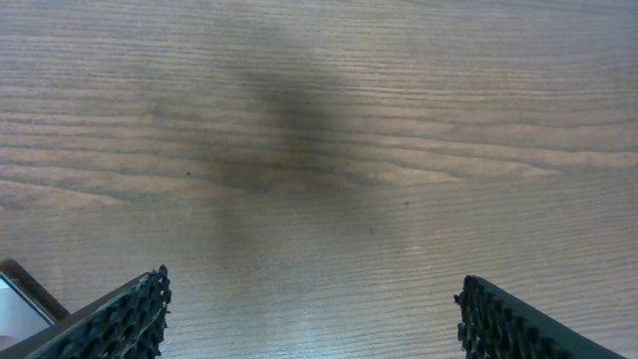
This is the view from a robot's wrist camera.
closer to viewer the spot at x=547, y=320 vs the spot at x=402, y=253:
spot at x=547, y=320
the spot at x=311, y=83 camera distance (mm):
284
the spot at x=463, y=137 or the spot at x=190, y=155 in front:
spot at x=190, y=155
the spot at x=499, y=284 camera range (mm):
260
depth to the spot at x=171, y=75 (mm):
263
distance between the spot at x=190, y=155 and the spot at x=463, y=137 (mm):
236
